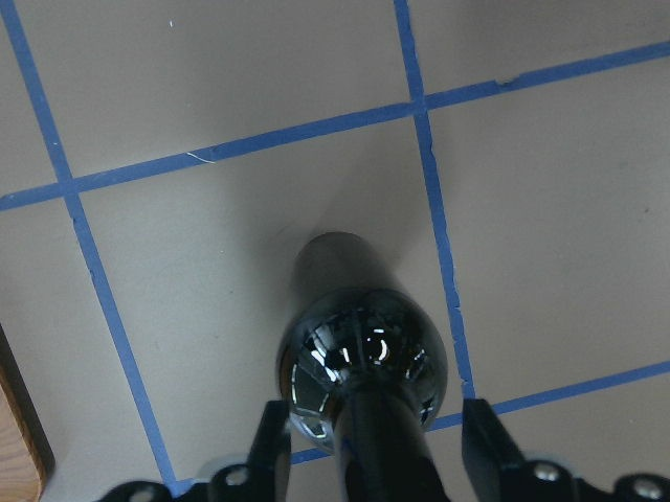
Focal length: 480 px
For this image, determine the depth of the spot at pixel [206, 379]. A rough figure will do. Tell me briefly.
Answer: Roughly 36 centimeters from the viewpoint.
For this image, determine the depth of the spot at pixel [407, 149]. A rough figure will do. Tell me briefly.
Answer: Roughly 33 centimeters from the viewpoint.
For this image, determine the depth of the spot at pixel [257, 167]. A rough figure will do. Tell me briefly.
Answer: Roughly 33 centimeters from the viewpoint.
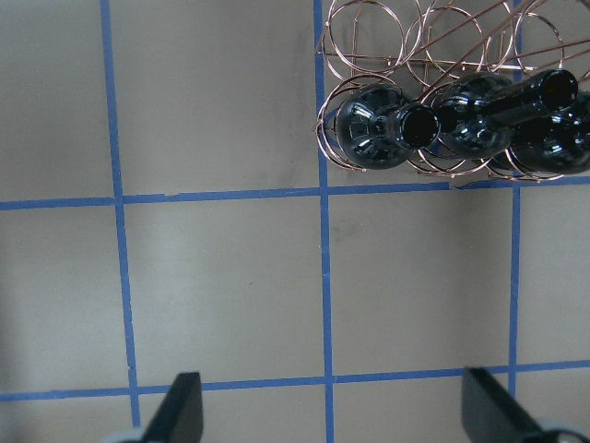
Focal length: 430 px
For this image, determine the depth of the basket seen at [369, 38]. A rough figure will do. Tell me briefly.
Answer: Roughly 50 centimeters from the viewpoint.
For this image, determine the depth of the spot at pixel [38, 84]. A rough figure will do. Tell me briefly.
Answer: Roughly 49 centimeters from the viewpoint.
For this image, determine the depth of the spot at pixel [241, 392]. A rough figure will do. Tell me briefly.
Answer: Roughly 54 centimeters from the viewpoint.
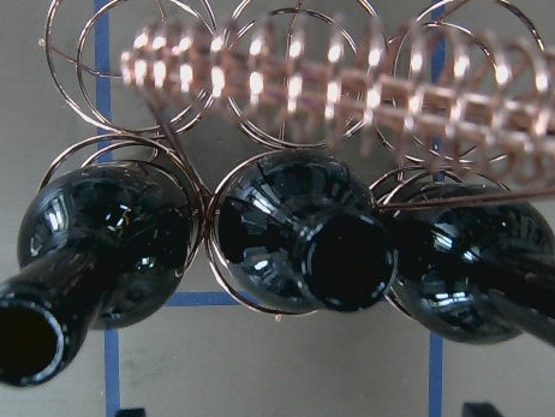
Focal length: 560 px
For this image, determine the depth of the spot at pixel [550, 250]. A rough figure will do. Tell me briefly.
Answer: Roughly 24 centimeters from the viewpoint.
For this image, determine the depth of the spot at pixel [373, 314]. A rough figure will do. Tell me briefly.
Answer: Roughly 41 centimeters from the viewpoint.
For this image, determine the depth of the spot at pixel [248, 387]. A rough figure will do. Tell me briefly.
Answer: Roughly 40 centimeters from the viewpoint.
